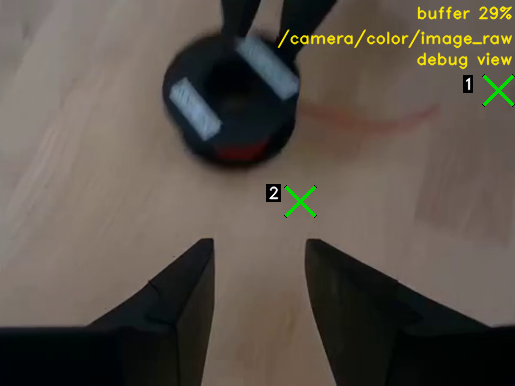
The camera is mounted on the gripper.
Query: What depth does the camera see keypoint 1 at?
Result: About 7.8 inches
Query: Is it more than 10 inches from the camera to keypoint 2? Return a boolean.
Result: False
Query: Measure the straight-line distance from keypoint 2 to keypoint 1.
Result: About 4.9 inches
